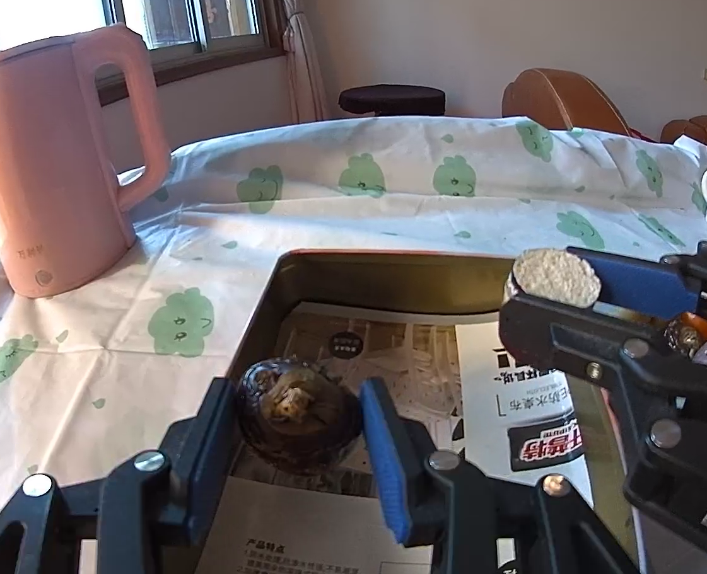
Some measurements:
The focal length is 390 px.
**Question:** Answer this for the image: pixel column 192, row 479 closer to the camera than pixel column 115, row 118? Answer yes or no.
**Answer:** Yes

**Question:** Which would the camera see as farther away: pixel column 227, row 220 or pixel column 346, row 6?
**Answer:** pixel column 346, row 6

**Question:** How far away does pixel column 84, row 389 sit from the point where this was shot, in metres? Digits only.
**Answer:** 0.176

